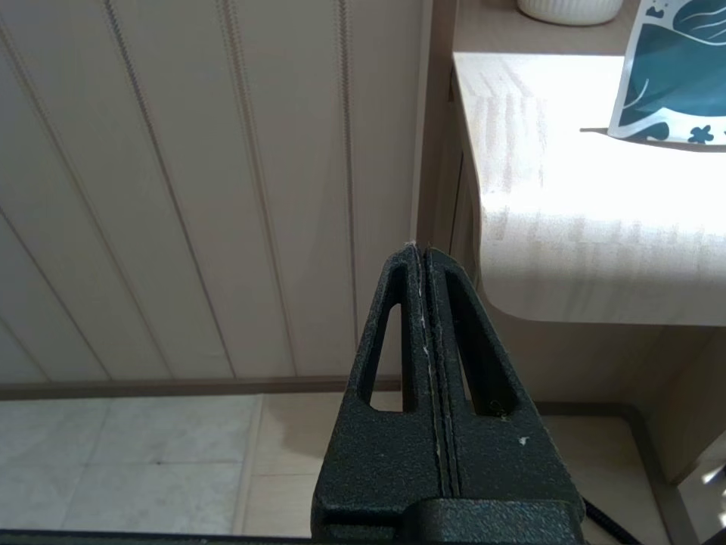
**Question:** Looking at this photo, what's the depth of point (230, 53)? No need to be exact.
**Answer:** 571 millimetres.

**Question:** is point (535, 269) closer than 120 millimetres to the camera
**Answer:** Nope.

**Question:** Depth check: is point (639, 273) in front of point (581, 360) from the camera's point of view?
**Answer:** Yep.

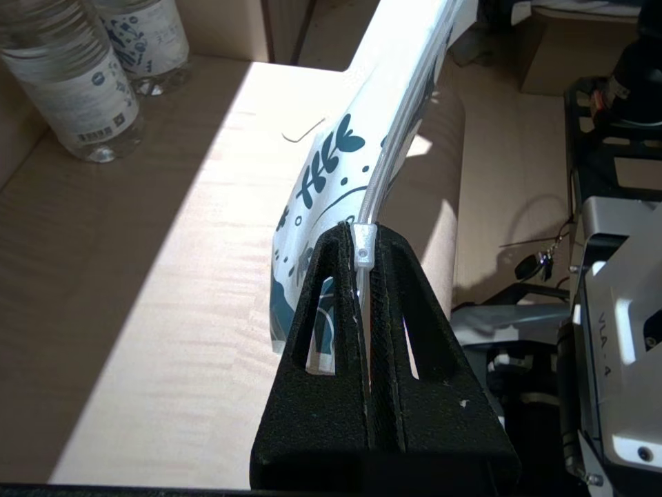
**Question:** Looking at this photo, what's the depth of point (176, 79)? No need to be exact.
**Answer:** 401 millimetres.

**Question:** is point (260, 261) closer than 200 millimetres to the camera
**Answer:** Nope.

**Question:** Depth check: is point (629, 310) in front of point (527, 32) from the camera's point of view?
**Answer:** Yep.

